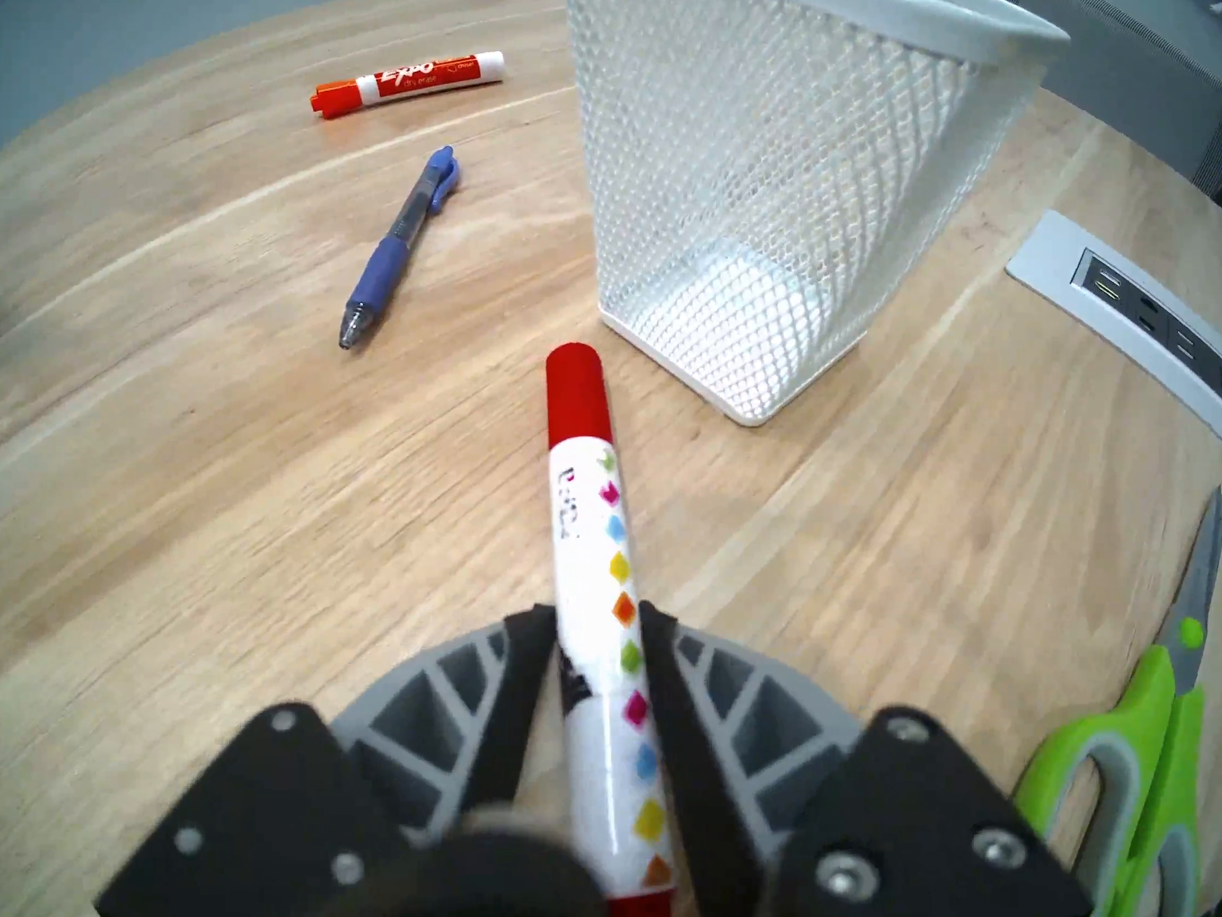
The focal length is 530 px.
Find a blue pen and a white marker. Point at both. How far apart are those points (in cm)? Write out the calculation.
Blue pen: at (438, 179), depth ≈ 22.2 cm
White marker: at (609, 726), depth ≈ 9.3 cm
Difference in the image plane ≈ 18.7 cm
Depth difference = 22.2 - 9.3 = 12.9 cm
Straight-line distance = √(difference in the image plane² + depth difference²) = √(18.7² + 12.9²) = 22.7 cm
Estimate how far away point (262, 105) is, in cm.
30.4
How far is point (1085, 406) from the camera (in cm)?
17.2
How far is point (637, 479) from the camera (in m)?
0.14
